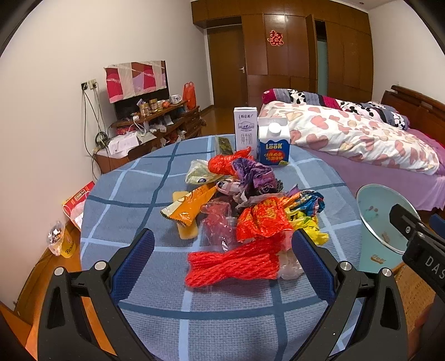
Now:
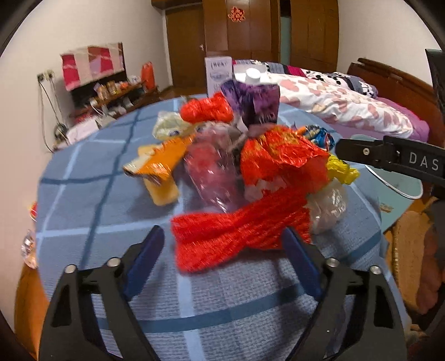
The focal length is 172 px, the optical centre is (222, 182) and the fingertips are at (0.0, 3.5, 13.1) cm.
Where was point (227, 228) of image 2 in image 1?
[219, 262]
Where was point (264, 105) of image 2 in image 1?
[261, 183]
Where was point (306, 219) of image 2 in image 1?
[273, 266]
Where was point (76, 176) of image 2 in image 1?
[120, 200]
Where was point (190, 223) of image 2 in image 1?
[198, 257]
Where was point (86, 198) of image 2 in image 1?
[128, 220]
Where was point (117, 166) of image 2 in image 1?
[155, 199]
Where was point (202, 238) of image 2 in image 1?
[206, 267]
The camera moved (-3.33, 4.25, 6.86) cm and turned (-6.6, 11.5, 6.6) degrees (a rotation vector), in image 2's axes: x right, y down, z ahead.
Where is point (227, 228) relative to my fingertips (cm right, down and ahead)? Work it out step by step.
Match in image 1: (219, 262)
Lens distortion: small
Corrected for the turn = (219, 262) rotated by (6.6, -11.5, -6.6) degrees = (193, 242)
Parallax in x = 193 - 227 = -34 px
Pixels from centre = 193 - 222 = -29 px
Depth = (focal length × move right - pixels from centre × move ahead) / parallax = (172 × (-3.33) - (-29) × 6.86) / (-34) = (-572.76 - (-198.94)) / (-34) = -373.82 / (-34) = 11.0 cm
Right of the camera = (x - centre x) × depth / focal length = (227 - 222) × 11.0 / 172 = 0.3 cm
Down from the camera = (y - centre y) × depth / focal length = (228 - 182) × 11.0 / 172 = 2.9 cm
From the fingertips = (right, down, depth) - fingertips = (0.3, 2.9, 11.0) - (0.0, 3.5, 13.1) = (0.3, -0.6, -2.1) cm
Would closing now pinch that exact spot? yes
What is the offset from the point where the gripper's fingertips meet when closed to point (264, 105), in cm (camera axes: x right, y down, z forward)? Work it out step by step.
Match in image 1: (261, 183)
Lens distortion: too large to triangulate
Estimated depth ≈ 14.3 cm
Right of the camera ≈ 3.8 cm
Down from the camera ≈ -7.0 cm
From the fingertips = (right, down, depth) - fingertips = (3.8, -7.0, 14.3) - (0.0, 3.5, 13.1) = (3.8, -10.5, 1.2) cm
Would closing now pinch that exact spot? no
